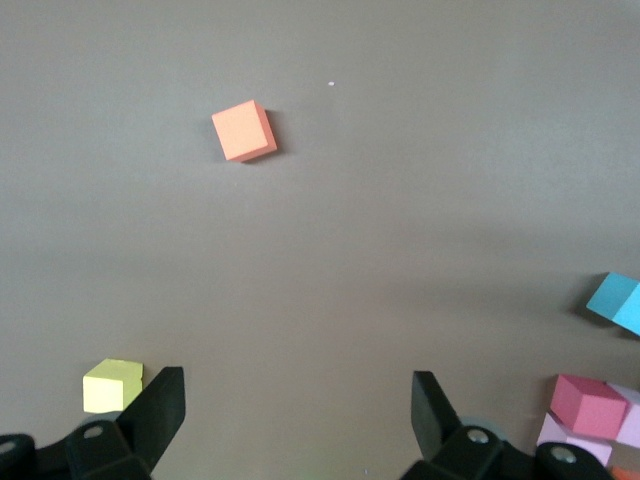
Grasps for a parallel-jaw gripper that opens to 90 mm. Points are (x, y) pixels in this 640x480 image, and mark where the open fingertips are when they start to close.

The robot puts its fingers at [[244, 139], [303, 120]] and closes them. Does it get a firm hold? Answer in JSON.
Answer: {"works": false, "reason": "finger_hits_object"}

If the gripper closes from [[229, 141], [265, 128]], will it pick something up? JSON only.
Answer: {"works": false, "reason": "too_narrow"}

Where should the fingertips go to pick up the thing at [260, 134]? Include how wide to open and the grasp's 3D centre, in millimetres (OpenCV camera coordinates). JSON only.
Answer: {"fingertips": [[218, 146], [276, 123]], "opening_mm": 88, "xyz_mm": [-104, -150, 529]}

